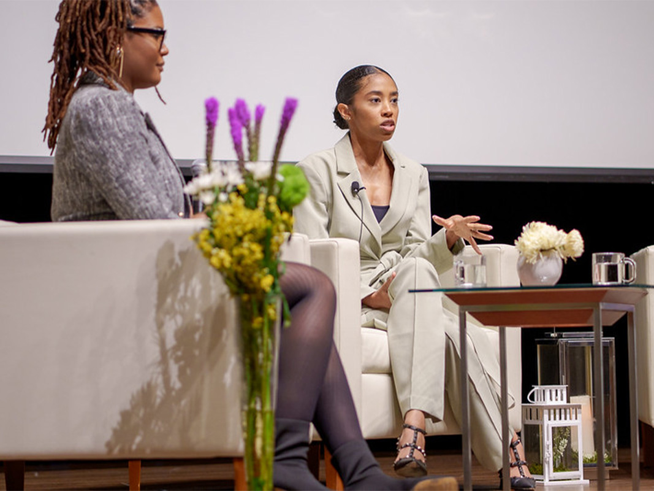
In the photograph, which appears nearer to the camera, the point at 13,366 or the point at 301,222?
the point at 13,366

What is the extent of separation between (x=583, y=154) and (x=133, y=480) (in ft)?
11.1

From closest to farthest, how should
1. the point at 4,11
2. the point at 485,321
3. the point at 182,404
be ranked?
1. the point at 182,404
2. the point at 485,321
3. the point at 4,11

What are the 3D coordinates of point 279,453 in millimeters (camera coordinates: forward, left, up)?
(3370, 88, -389)

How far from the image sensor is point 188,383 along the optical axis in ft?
11.6

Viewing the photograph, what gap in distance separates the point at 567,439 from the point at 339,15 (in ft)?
8.59

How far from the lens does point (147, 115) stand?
396 cm

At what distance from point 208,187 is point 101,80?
40.3 inches

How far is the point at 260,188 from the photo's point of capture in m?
3.01

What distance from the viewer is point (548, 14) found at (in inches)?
309

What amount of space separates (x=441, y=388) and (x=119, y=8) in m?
1.63

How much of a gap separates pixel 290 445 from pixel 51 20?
402 centimetres

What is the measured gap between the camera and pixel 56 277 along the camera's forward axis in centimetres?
366

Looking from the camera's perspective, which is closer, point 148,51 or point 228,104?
point 148,51

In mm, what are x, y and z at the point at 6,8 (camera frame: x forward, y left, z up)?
(6957, 1237, 912)

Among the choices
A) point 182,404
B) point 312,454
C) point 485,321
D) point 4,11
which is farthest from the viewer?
point 4,11

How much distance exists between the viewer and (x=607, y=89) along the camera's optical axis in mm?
7867

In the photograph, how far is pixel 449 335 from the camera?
5275 millimetres

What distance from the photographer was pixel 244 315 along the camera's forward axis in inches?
117

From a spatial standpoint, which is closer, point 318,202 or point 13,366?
point 13,366

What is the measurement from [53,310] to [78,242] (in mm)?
149

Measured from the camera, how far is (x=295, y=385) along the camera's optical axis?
341 cm

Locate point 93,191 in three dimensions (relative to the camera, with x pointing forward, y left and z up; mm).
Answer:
(3829, 496, 115)
